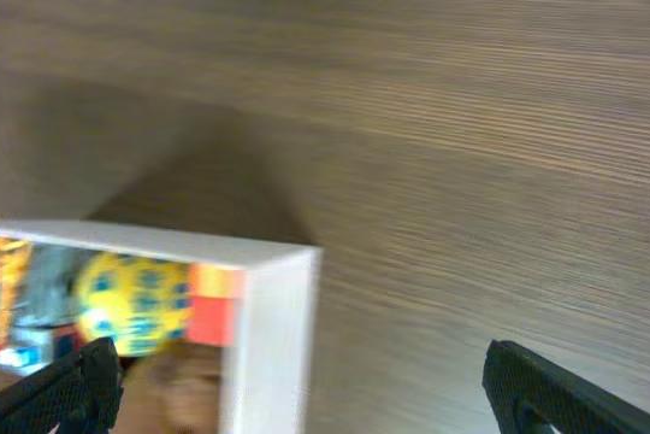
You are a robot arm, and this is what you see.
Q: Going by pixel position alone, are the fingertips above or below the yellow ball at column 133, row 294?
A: Below.
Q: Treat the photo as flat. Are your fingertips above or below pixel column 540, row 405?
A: Above.
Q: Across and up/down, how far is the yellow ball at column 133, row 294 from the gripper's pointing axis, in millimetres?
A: Left 86 mm, down 44 mm.
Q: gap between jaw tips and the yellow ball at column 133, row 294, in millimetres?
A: Around 129 mm.
